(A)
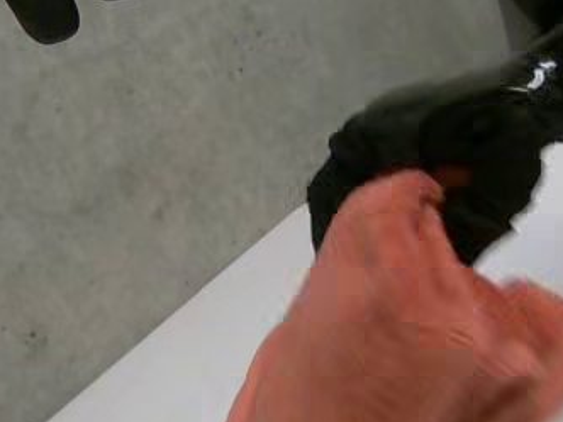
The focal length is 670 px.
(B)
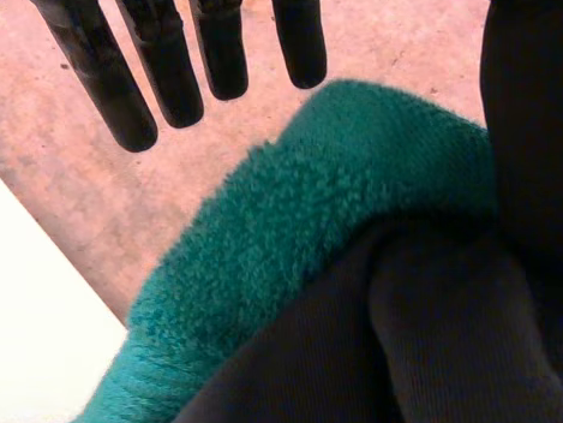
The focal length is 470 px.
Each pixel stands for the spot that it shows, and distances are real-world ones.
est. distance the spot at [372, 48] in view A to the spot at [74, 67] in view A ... 59 cm.
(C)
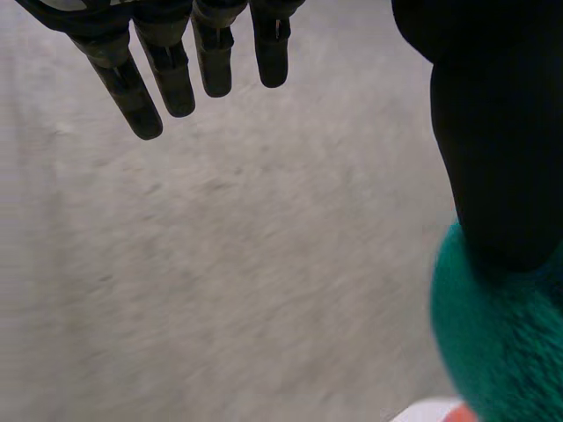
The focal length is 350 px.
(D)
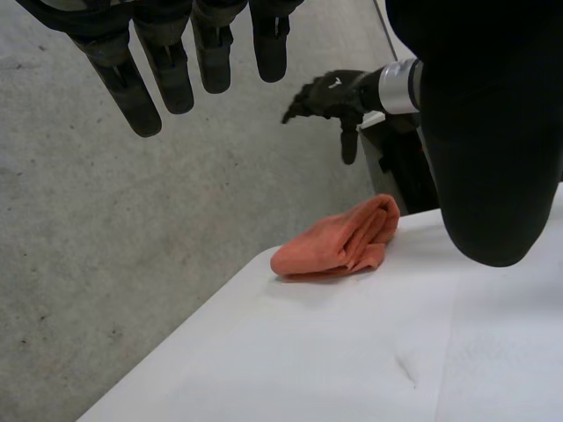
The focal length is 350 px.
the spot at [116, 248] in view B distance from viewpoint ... 50 cm.
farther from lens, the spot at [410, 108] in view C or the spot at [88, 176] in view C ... The spot at [410, 108] in view C.
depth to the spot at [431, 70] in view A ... 131 cm.
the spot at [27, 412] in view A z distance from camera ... 65 cm.
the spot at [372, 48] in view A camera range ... 116 cm.
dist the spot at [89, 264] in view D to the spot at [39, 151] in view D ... 21 cm.
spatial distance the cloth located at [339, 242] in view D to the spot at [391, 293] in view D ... 12 cm.
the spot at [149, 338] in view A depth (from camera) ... 74 cm.
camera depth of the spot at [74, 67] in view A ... 73 cm.
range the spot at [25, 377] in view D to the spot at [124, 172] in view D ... 38 cm.
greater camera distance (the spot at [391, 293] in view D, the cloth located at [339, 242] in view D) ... The cloth located at [339, 242] in view D.
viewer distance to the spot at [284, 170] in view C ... 82 cm.
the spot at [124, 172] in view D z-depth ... 70 cm.
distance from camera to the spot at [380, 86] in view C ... 121 cm.
